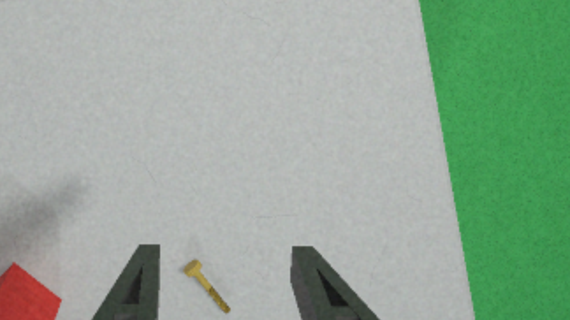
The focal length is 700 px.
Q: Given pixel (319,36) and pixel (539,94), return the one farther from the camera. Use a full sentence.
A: Given pixel (319,36) and pixel (539,94), the farther one from the lens is pixel (539,94).
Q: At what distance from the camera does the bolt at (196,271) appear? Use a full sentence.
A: The distance from the camera to the bolt at (196,271) is 26.5 cm.
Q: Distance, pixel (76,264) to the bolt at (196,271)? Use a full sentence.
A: In the real scene, pixel (76,264) and the bolt at (196,271) are separated by 4.7 cm, point to point.
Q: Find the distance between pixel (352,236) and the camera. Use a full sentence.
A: Seen from the camera, pixel (352,236) lies at a depth of 27.4 cm.
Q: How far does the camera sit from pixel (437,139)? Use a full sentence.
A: The distance between the camera and pixel (437,139) comes out to 26.3 cm.
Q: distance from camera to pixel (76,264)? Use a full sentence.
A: By my estimate, pixel (76,264) is 26.6 cm from the camera.
